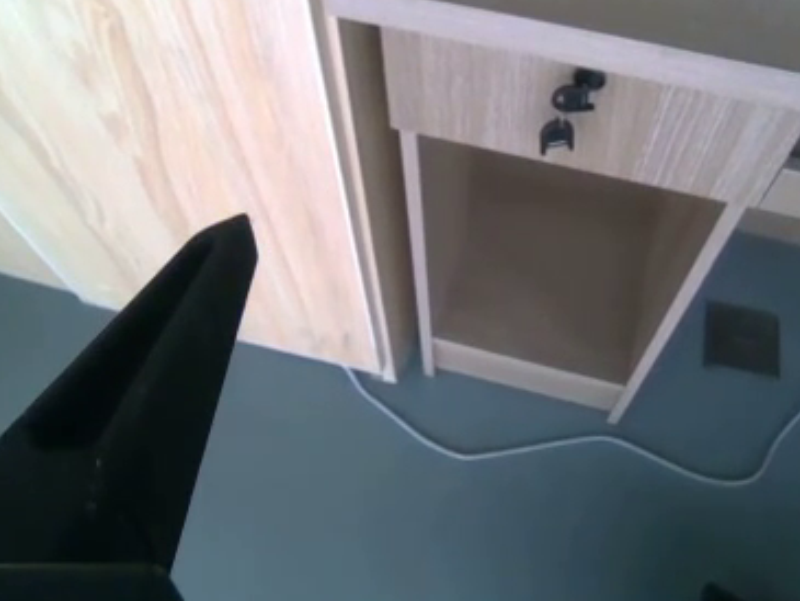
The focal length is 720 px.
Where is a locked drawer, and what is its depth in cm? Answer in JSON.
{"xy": [700, 143], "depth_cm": 50.1}
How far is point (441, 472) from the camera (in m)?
1.013
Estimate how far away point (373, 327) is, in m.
0.853
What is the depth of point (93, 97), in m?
0.590
